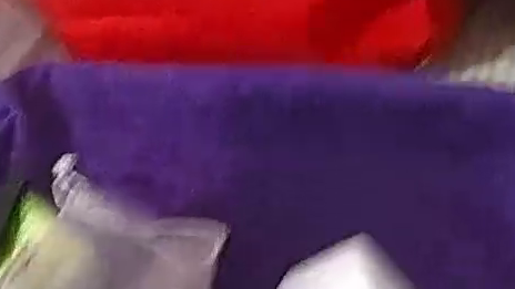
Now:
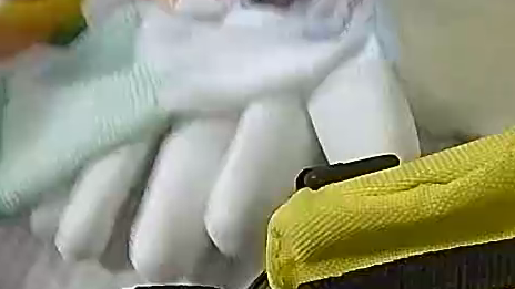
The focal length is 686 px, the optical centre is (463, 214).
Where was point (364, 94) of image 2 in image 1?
out of view
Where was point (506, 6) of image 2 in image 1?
out of view
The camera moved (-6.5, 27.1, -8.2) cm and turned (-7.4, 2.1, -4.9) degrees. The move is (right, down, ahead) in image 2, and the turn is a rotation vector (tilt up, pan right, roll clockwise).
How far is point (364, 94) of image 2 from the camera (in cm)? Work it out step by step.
Same point in image 1: out of view, so can't triangulate
Depth by eye: about 15.3 cm
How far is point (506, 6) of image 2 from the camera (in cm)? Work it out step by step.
Same point in image 1: out of view, so can't triangulate
Depth by eye: about 13.0 cm
